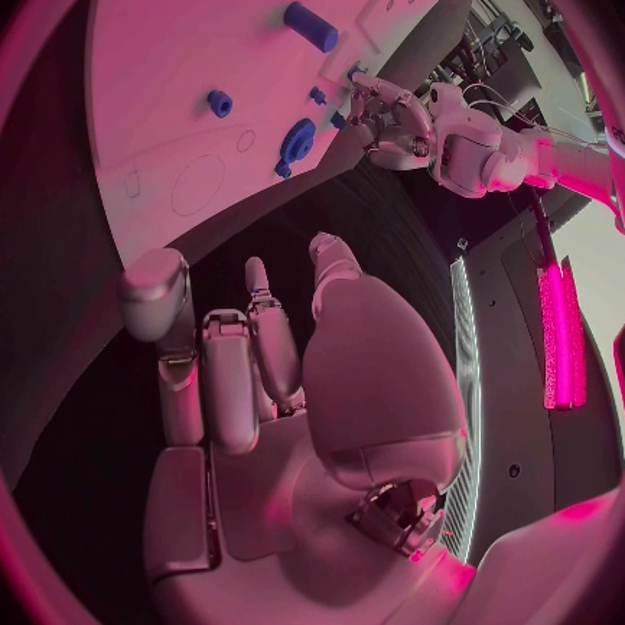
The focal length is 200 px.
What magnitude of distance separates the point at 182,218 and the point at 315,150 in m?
0.272

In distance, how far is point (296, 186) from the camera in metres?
0.418

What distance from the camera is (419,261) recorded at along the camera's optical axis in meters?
1.702

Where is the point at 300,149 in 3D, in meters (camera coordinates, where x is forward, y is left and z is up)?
(0.237, 0.016, 0.186)

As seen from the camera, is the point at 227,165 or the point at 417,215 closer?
the point at 227,165

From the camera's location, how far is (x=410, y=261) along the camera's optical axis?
158.6cm

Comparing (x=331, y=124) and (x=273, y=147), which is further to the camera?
(x=331, y=124)

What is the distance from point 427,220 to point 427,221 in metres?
0.015

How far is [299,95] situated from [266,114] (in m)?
0.048

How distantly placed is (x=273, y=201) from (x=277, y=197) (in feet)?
0.046

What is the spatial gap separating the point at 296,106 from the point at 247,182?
0.342 ft

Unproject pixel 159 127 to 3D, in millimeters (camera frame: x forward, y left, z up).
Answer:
(75, 96, 91)

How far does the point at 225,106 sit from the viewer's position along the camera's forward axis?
0.090 m

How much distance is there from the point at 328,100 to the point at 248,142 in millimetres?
136

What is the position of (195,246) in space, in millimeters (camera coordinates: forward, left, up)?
(244, 169, 76)

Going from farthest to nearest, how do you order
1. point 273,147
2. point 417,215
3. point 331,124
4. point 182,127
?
point 417,215 > point 331,124 > point 273,147 > point 182,127

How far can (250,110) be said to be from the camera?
0.437 ft

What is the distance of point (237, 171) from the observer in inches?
7.63

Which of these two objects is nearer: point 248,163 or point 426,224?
point 248,163

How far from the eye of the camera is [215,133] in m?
0.125

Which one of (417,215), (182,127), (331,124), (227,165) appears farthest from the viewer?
(417,215)

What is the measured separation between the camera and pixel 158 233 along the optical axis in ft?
0.491

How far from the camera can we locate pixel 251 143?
0.176m
